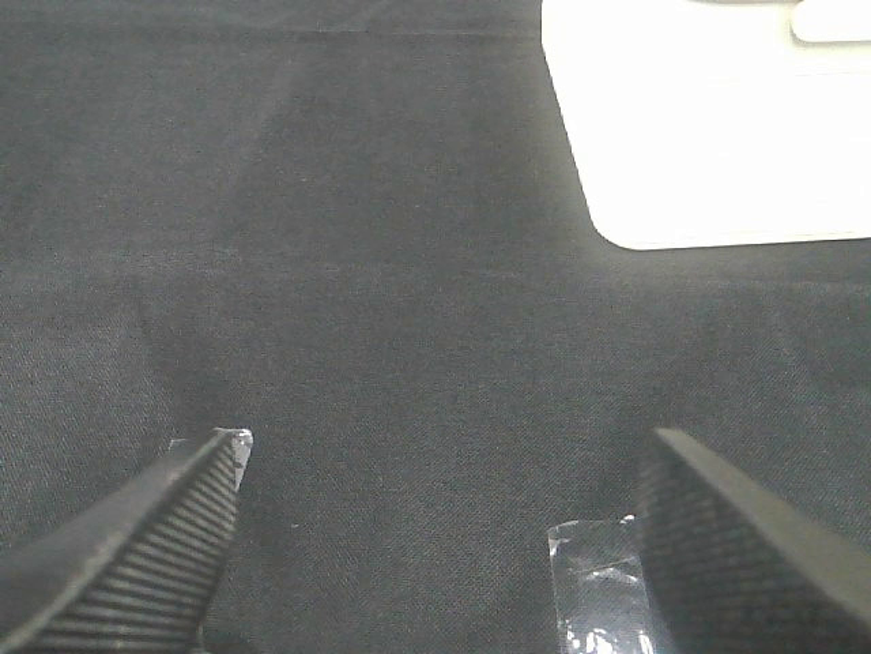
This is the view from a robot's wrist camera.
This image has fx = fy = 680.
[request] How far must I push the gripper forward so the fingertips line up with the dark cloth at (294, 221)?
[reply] 0.393 meters
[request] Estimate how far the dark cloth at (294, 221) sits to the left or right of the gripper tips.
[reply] Left: 0.096 meters
